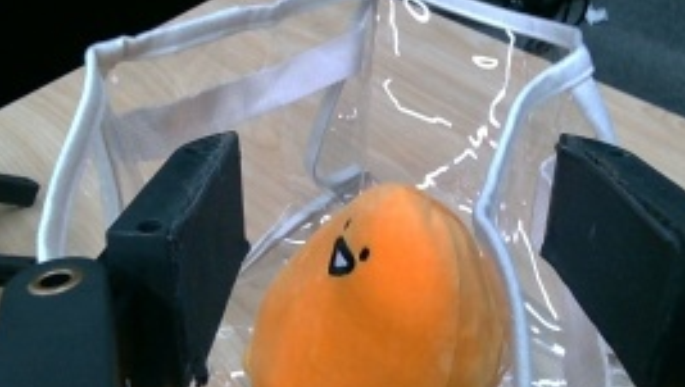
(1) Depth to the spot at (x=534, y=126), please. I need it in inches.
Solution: 8.1 in.
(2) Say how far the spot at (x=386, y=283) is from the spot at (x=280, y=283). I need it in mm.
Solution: It comes to 74 mm.
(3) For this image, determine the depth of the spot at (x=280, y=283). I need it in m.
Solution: It's roughly 0.271 m from the lens.
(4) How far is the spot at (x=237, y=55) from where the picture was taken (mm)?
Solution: Its depth is about 294 mm.
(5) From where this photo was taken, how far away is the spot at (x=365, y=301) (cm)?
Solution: I'd estimate 21.6 cm.
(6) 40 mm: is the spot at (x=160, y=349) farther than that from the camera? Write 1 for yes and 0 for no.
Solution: 1
